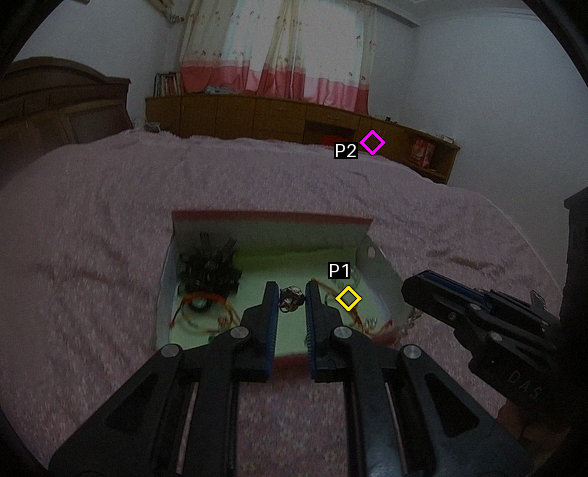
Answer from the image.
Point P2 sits 2.25 m from the camera.
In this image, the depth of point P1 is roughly 0.29 m.
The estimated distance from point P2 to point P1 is 2.40 m.
